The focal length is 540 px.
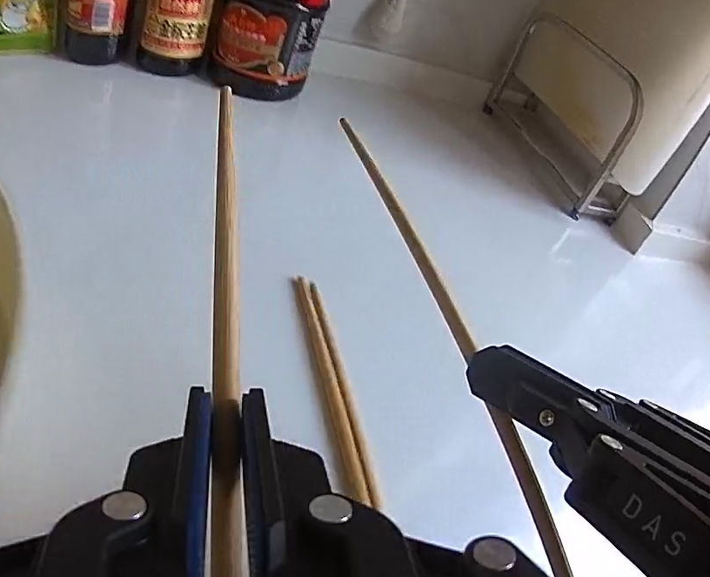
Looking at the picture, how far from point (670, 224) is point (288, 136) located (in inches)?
18.67

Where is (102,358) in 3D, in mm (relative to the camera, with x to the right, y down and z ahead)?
(-123, 36, 240)

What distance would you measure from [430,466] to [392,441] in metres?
0.03

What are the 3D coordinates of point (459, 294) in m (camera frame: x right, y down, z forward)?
(0.077, 0.005, 0.384)

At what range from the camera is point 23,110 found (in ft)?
1.12

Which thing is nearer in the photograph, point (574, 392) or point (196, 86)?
point (574, 392)

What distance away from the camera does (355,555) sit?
0.07 m

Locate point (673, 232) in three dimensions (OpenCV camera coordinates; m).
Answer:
(0.403, -0.062, 0.577)

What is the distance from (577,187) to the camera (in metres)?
0.56

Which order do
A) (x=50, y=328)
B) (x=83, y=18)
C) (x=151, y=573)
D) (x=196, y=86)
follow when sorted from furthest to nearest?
1. (x=196, y=86)
2. (x=83, y=18)
3. (x=50, y=328)
4. (x=151, y=573)

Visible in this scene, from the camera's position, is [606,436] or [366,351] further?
[366,351]

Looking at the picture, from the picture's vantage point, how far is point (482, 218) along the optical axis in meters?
0.47

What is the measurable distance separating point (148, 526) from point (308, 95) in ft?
1.65

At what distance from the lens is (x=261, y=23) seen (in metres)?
0.42

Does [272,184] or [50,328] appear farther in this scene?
[272,184]

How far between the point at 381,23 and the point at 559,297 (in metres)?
0.35

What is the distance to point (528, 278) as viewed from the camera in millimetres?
436

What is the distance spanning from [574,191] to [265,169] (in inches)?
14.02

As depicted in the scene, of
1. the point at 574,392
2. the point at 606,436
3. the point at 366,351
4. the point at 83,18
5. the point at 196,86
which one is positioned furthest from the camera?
the point at 196,86

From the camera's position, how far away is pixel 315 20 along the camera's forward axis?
0.44 meters

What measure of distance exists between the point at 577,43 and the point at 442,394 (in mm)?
453

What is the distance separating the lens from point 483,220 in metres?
0.47

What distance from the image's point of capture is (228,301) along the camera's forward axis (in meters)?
0.14
